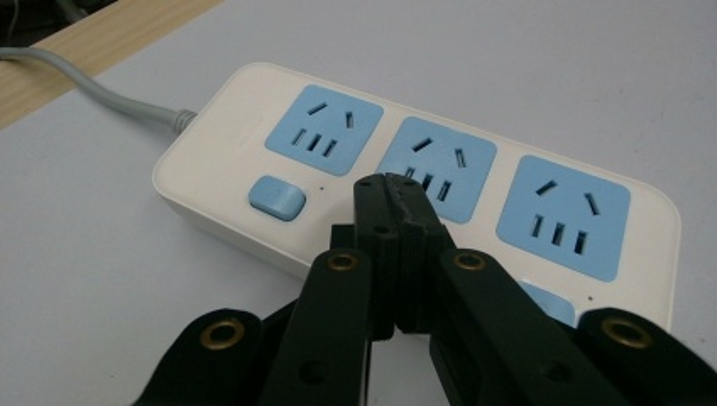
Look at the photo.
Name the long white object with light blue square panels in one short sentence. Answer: It is a power strip.
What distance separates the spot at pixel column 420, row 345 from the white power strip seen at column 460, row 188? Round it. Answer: 2 inches.
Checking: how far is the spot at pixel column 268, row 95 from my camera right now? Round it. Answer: 6 inches.
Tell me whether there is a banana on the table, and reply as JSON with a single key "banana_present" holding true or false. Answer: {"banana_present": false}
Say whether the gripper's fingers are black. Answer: Yes, they are black.
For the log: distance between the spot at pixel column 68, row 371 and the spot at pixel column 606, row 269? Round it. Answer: 7 inches.
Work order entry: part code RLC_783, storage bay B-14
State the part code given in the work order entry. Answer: RLC_783
